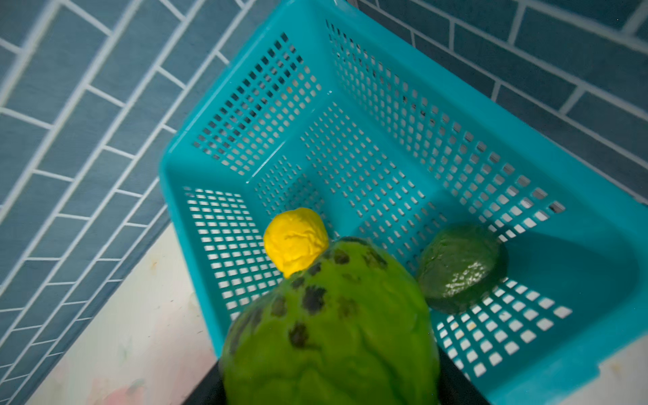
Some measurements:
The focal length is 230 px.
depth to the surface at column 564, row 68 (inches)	6.9
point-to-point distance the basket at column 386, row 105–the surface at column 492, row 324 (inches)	7.7
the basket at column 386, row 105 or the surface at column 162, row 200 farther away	surface at column 162, row 200
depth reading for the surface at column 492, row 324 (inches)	6.1
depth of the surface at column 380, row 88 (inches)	8.7
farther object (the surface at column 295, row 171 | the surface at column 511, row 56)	surface at column 295, row 171
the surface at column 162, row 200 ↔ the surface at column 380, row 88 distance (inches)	16.1
